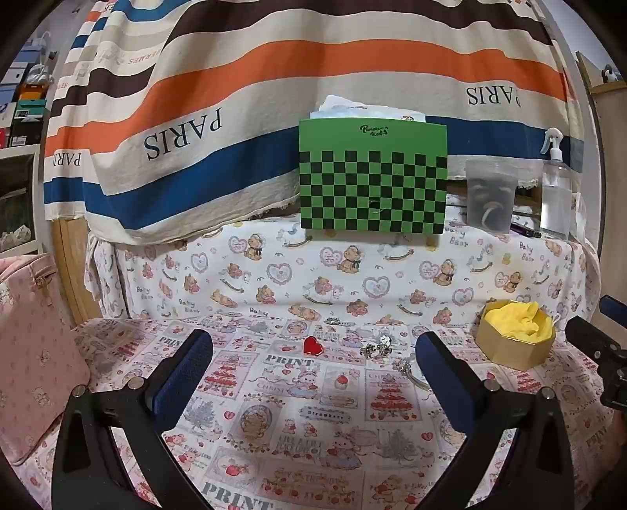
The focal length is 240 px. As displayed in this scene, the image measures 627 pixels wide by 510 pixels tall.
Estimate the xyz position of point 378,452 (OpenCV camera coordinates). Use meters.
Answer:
(0.052, 0.148, 0.139)

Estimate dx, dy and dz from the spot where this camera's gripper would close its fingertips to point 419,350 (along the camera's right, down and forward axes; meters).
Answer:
(0.050, 0.006, -0.032)

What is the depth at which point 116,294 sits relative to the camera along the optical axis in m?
0.394

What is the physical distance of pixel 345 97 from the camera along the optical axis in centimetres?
31.5

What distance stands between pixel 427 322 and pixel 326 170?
0.826 feet

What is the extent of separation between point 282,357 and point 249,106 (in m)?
0.314

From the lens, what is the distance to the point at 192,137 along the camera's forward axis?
27.5 cm

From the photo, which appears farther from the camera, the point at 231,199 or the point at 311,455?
the point at 231,199

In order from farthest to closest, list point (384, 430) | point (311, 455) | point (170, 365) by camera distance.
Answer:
point (384, 430) > point (311, 455) > point (170, 365)

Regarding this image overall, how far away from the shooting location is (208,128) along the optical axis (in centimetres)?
27.4

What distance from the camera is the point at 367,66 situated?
0.921ft

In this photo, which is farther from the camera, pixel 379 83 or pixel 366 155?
pixel 379 83

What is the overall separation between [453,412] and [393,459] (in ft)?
0.395

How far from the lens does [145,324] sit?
1.040 feet

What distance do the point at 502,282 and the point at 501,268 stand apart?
24mm

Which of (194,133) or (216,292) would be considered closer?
(194,133)

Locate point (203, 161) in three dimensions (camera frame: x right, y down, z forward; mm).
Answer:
(-147, -136, 283)

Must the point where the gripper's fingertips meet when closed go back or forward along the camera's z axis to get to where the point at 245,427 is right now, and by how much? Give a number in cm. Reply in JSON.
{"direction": "forward", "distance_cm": 3.3}

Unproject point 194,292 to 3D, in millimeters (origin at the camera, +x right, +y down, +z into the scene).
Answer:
(-193, 50, 359)

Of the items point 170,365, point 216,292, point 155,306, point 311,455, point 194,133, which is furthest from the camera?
point 155,306

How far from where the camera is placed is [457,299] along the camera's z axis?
0.966ft

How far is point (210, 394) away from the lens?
199 millimetres

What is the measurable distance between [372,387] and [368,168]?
230 mm

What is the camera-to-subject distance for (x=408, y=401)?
18.9cm

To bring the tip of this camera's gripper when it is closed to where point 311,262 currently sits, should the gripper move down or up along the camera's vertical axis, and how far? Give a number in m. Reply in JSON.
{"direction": "up", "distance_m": 0.034}

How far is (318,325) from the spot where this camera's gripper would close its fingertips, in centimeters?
20.7

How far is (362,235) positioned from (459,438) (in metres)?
0.251
